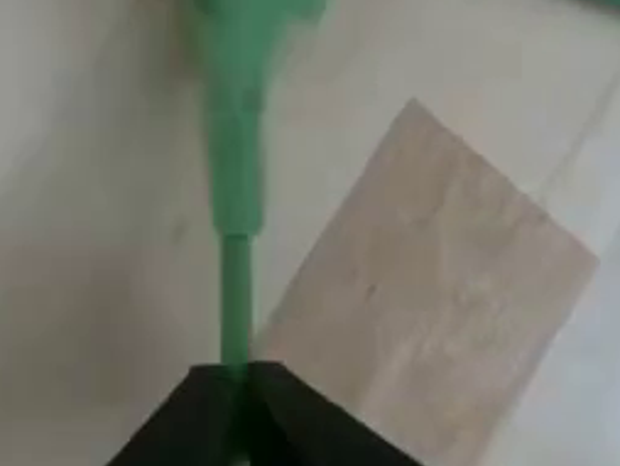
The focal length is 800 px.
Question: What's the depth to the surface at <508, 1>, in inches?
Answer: Roughly 5.7 in.

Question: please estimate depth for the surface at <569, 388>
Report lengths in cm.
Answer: That's 15.0 cm.

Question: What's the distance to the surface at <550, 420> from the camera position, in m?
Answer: 0.148 m or so.

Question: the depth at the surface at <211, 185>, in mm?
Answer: Around 120 mm.

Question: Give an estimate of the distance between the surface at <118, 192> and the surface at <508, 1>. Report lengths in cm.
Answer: It's about 7.7 cm.

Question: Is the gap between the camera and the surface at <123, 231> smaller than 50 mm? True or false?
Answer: false

